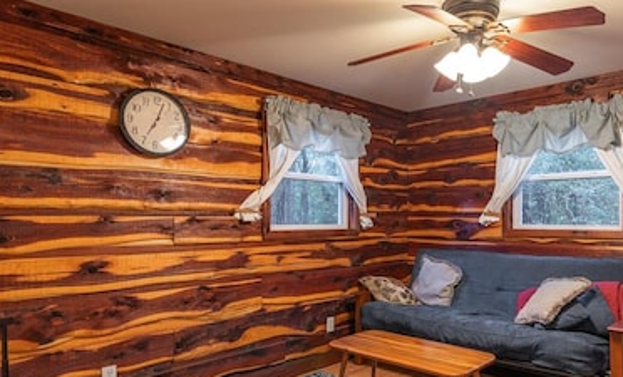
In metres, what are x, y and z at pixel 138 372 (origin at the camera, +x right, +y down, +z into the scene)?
(-1.01, 1.11, 2.89)

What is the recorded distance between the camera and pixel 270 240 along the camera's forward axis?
3570mm

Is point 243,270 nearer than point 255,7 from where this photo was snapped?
No

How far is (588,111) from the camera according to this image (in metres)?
3.24

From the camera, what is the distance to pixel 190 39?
3.07 m

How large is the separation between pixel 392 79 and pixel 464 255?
158 centimetres

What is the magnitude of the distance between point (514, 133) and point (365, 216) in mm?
1451

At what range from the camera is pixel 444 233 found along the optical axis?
426cm

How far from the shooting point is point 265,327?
3.46 meters

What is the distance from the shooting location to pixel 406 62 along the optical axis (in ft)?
10.6

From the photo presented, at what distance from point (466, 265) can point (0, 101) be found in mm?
3222

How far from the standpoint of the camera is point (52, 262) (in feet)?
8.78

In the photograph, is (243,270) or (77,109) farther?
(243,270)

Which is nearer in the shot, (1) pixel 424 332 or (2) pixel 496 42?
(2) pixel 496 42

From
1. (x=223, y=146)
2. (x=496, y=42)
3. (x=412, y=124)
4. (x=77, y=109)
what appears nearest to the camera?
(x=496, y=42)

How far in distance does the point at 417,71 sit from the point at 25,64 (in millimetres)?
2302

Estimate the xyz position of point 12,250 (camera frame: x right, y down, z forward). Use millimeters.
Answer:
(-1456, 329, 2575)

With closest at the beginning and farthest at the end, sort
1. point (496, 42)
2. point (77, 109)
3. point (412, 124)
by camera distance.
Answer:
point (496, 42) → point (77, 109) → point (412, 124)

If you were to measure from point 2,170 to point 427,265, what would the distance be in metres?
2.96

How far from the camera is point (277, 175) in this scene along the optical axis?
11.7ft

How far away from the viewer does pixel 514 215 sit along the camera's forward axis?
3752 millimetres

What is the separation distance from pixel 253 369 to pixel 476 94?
2861mm

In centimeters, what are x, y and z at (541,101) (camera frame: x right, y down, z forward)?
(185, -70, 359)
